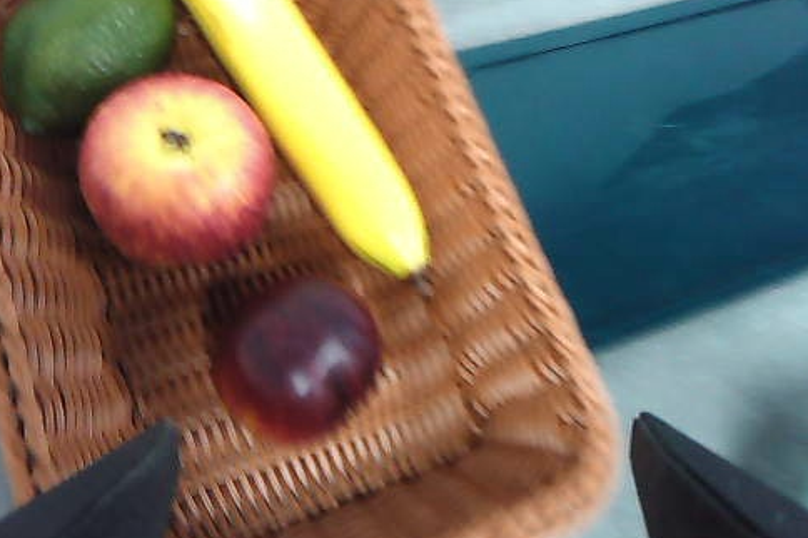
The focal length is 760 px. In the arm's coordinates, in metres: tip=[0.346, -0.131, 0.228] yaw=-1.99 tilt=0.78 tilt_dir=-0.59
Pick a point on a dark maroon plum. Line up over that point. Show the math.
Dark maroon plum: at (301, 356)
Where the gripper would land: (334, 523)
Offset right in the image ≈ -0.016 m
Offset up in the image ≈ 0.049 m
Image right, in the arm's axes = (cos(yaw), sin(yaw)) = (cos(-1.99), sin(-1.99)) = (-0.407, -0.913)
Image up, in the arm's axes = (-sin(yaw), cos(yaw)) = (0.913, -0.407)
Move = offset right × image right + offset up × image up = -0.016 × (-0.407, -0.913) + 0.049 × (0.913, -0.407) = (0.051, -0.005) m
New position = tip + move = (0.346, -0.131) + (0.051, -0.005) = (0.397, -0.136) m
Length of the move = √(0.051² + (-0.005)²) = 0.051 m
Already lined up (within 0.02 m)? 0.051 ≥ 0.02, so no
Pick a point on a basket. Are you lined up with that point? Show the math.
Basket: at (474, 456)
Where the gripper would land: (334, 523)
Offset right in the image ≈ 0.056 m
Offset up in the image ≈ 0.026 m
Image right, in the arm's axes = (cos(yaw), sin(yaw)) = (cos(-1.99), sin(-1.99)) = (-0.407, -0.913)
Image up, in the arm's axes = (-sin(yaw), cos(yaw)) = (0.913, -0.407)
Move = offset right × image right + offset up × image up = 0.056 × (-0.407, -0.913) + 0.026 × (0.913, -0.407) = (0.001, -0.062) m
New position = tip + move = (0.346, -0.131) + (0.001, -0.062) = (0.347, -0.193) m
Length of the move = √(0.001² + (-0.062)²) = 0.062 m
Lined up (within 0.02 m)? 0.062 ≥ 0.02, so no
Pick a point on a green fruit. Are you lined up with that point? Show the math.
Green fruit: at (92, 29)
Where the gripper would land: (334, 523)
Offset right in the image ≈ -0.099 m
Offset up in the image ≈ 0.170 m
Image right, in the arm's axes = (cos(yaw), sin(yaw)) = (cos(-1.99), sin(-1.99)) = (-0.407, -0.913)
Image up, in the arm's axes = (-sin(yaw), cos(yaw)) = (0.913, -0.407)
Move = offset right × image right + offset up × image up = -0.099 × (-0.407, -0.913) + 0.170 × (0.913, -0.407) = (0.196, 0.021) m
New position = tip + move = (0.346, -0.131) + (0.196, 0.021) = (0.542, -0.110) m
Length of the move = √(0.196² + 0.021²) = 0.197 m
Lined up (within 0.02 m)? 0.197 ≥ 0.02, so no
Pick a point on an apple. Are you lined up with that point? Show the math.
Apple: at (179, 164)
Where the gripper would land: (334, 523)
Offset right in the image ≈ -0.060 m
Offset up in the image ≈ 0.111 m
Image right, in the arm's axes = (cos(yaw), sin(yaw)) = (cos(-1.99), sin(-1.99)) = (-0.407, -0.913)
Image up, in the arm's axes = (-sin(yaw), cos(yaw)) = (0.913, -0.407)
Move = offset right × image right + offset up × image up = -0.060 × (-0.407, -0.913) + 0.111 × (0.913, -0.407) = (0.126, 0.010) m
New position = tip + move = (0.346, -0.131) + (0.126, 0.010) = (0.472, -0.121) m
Length of the move = √(0.126² + 0.010²) = 0.126 m
Lined up (within 0.02 m)? 0.126 ≥ 0.02, so no
